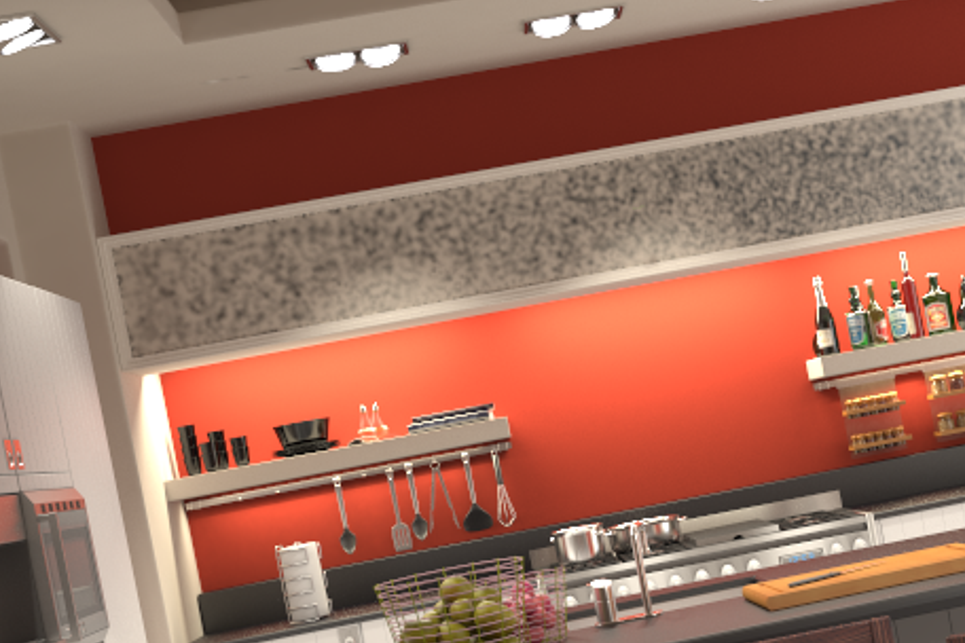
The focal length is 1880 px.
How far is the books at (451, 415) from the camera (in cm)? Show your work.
Endpoints: (409, 424), (493, 410)
Physical span ≈ 34.8 cm
Span in the image = √((493 - 409)² + (424 - 410)²) = 85 px
Distance = focal length · physical span / span in the image = 1880 · 34.8 / 85 = 769.7 cm
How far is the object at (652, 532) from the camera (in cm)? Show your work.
Endpoints: (600, 528), (681, 525)
Physical span ≈ 33.0 cm
Span in the image = √((681 - 600)² + (528 - 525)²) = 81 px
Distance = focal length · physical span / span in the image = 1880 · 33.0 / 81 = 765.9 cm
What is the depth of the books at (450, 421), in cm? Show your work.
Endpoints: (407, 426), (493, 410)
Physical span ≈ 35.5 cm
Span in the image = √((493 - 407)² + (426 - 410)²) = 87 px
Distance = focal length · physical span / span in the image = 1880 · 35.5 / 87 = 767.1 cm
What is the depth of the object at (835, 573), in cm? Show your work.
Endpoints: (784, 580), (887, 559)
Physical span ≈ 25.1 cm
Span in the image = √((887 - 784)² + (580 - 559)²) = 105 px
Distance = focal length · physical span / span in the image = 1880 · 25.1 / 105 = 449.4 cm
